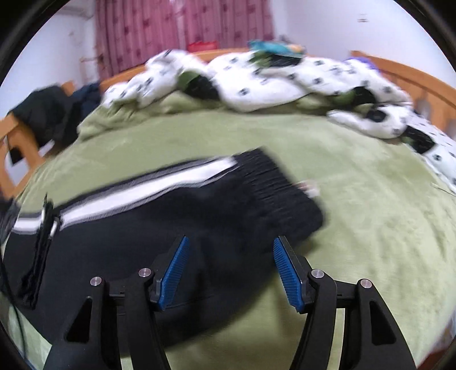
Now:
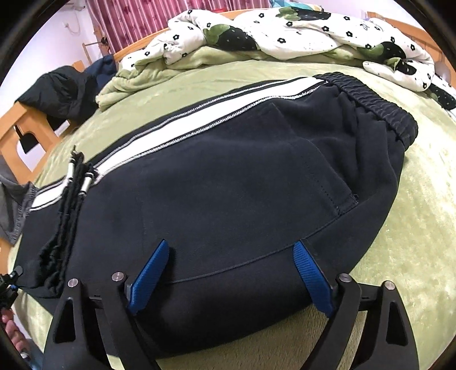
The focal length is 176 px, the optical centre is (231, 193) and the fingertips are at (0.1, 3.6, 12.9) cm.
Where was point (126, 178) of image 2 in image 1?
[79, 236]
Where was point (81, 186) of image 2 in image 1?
[49, 231]
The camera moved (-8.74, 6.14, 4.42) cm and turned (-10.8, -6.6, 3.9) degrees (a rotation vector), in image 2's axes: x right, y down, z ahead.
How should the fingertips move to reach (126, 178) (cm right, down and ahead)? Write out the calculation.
In image 1: (79, 236)
Lens distortion: too large to triangulate
Estimated depth ≈ 16.4 cm
Right of the camera ≈ -11.3 cm
Down from the camera ≈ -1.7 cm
From the fingertips = (right, down, depth) − fingertips = (-11.3, -1.7, 16.4) − (0.1, 3.6, 12.9) = (-11.4, -5.3, 3.5) cm
Between the fingers? no
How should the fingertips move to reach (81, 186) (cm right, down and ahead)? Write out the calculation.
In image 1: (49, 231)
Lens distortion: too large to triangulate
Estimated depth ≈ 17.5 cm
Right of the camera ≈ -20.6 cm
Down from the camera ≈ -0.9 cm
From the fingertips = (right, down, depth) − fingertips = (-20.6, -0.9, 17.5) − (0.1, 3.6, 12.9) = (-20.7, -4.5, 4.6) cm
Between the fingers? no
